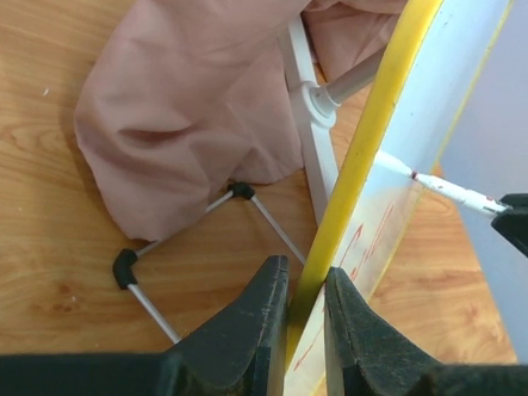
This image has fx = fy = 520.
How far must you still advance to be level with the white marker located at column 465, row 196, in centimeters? 10.1
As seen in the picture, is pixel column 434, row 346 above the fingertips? no
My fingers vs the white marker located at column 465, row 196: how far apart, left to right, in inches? right: 3.2
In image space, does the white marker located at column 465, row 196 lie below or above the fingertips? above
